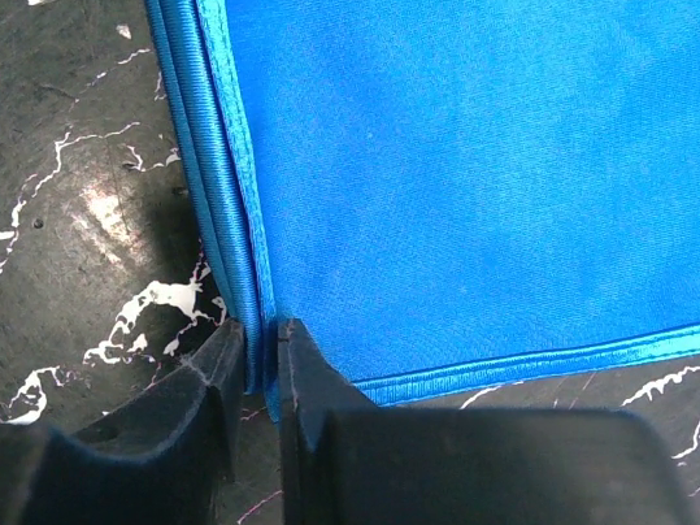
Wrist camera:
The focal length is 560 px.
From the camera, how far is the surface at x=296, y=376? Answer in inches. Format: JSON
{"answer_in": 3.9}

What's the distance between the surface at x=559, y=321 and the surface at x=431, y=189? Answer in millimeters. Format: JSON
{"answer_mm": 54}

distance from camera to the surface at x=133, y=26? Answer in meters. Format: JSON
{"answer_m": 0.128}

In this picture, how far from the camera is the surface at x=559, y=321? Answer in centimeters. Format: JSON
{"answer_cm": 16.6}

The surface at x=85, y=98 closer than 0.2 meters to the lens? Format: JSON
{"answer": true}

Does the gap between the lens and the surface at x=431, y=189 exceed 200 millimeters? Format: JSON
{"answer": false}

